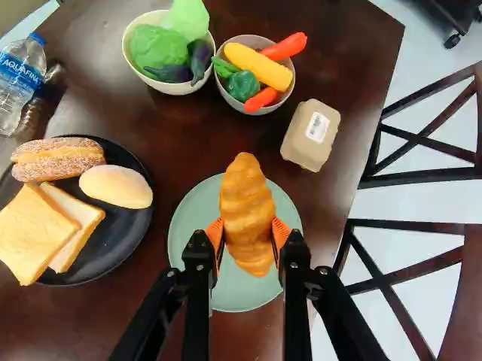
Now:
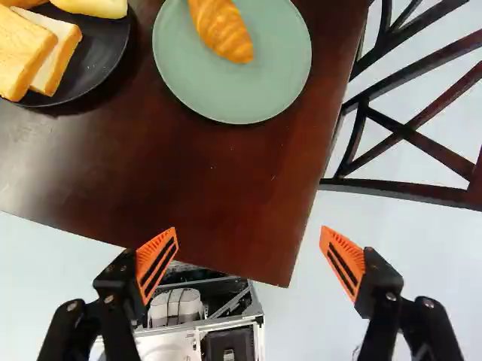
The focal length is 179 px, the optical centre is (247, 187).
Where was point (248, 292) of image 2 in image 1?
out of view
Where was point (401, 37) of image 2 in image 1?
[384, 182]
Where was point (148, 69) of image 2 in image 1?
[160, 248]
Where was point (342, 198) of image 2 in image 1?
hidden
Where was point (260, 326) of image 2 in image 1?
out of view
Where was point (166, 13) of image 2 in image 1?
[184, 204]
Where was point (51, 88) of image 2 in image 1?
[67, 265]
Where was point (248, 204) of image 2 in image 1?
out of view
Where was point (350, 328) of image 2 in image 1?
out of view
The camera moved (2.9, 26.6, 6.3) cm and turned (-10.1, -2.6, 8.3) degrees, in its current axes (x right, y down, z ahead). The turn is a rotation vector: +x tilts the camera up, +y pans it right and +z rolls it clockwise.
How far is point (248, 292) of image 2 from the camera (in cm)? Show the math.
Match in image 1: out of view, so can't triangulate
Depth by eye ≈ 64.6 cm
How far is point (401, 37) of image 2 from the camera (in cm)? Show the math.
Match in image 1: (384, 182)
Lens distortion: too large to triangulate
Depth by eye ≈ 54.0 cm
